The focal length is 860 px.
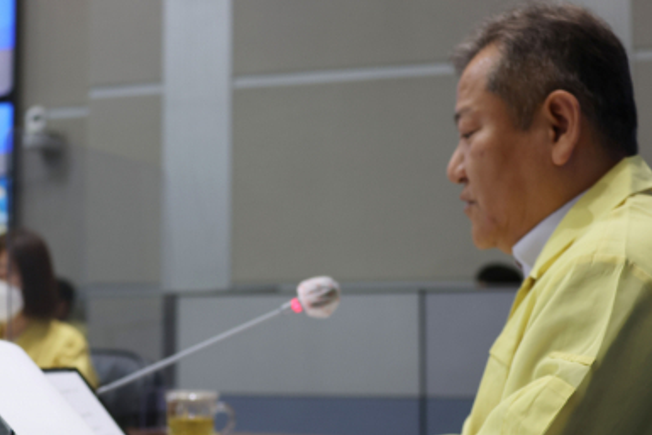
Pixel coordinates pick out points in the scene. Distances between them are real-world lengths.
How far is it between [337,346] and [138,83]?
4.90 feet

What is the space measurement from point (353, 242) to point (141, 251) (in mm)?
857

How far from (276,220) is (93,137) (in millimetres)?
937

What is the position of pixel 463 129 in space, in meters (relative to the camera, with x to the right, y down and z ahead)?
(0.20, -0.13, 1.26)

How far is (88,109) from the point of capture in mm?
3920

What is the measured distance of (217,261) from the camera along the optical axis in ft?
11.7

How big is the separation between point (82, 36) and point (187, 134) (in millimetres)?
1103

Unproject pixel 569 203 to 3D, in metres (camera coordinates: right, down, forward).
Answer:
(0.33, -0.02, 1.19)

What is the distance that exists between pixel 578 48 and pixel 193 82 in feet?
8.79

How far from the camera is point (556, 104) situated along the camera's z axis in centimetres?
116

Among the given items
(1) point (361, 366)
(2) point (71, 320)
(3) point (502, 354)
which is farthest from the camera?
(1) point (361, 366)

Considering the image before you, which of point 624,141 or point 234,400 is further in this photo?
point 234,400

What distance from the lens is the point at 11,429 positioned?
32.9 inches

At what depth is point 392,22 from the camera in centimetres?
358

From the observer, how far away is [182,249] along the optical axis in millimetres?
3594

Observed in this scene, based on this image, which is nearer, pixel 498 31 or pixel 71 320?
pixel 498 31

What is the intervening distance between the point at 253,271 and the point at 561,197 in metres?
2.44

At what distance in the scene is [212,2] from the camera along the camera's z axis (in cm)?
371

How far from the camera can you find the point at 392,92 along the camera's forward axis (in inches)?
140

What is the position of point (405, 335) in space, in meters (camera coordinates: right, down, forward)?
(0.29, 0.43, 3.11)

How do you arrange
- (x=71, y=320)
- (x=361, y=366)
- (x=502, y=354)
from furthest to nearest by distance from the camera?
(x=361, y=366), (x=71, y=320), (x=502, y=354)

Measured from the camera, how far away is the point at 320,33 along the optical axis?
3626 mm

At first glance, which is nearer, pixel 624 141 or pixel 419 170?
pixel 624 141
